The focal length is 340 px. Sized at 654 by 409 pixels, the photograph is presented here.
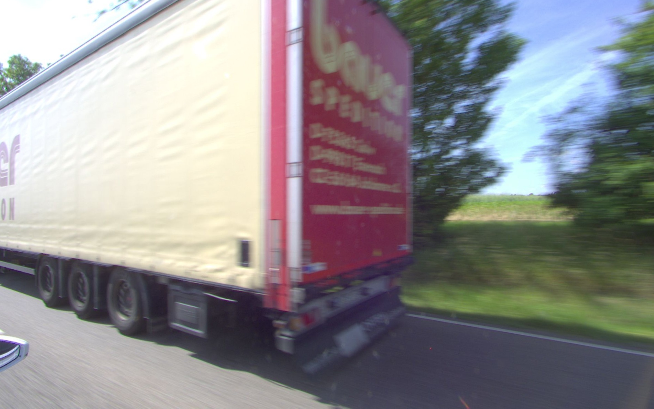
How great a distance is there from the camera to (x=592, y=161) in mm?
6877

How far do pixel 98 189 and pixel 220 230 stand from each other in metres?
2.60

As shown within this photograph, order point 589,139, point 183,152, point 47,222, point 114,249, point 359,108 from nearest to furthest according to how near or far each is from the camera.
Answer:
point 359,108 → point 183,152 → point 114,249 → point 47,222 → point 589,139

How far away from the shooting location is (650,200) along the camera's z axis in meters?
6.01

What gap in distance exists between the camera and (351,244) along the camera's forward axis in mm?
2746

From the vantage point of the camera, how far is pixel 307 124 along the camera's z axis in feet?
8.70

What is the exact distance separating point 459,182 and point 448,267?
2170mm

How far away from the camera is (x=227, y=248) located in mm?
3143

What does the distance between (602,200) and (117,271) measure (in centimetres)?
832

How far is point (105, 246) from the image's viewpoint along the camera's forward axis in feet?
14.8

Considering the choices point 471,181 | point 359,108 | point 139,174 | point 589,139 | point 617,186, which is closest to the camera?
point 359,108

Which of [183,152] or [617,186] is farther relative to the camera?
[617,186]

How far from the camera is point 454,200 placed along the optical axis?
8.59m

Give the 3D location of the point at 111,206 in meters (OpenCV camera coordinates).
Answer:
(-2.83, 0.03, 4.45)

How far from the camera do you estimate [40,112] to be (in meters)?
5.93

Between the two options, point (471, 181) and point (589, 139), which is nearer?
point (589, 139)

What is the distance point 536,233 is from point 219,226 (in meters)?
7.30

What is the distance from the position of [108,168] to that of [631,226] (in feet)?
29.9

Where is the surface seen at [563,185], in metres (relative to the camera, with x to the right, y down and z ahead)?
(4.92, -0.37, 7.02)

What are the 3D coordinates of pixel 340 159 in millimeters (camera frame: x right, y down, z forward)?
(100, -329, 2570)

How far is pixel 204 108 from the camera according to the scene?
3401 mm

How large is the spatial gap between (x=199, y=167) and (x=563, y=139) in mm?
7360

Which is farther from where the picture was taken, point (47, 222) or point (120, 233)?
point (47, 222)
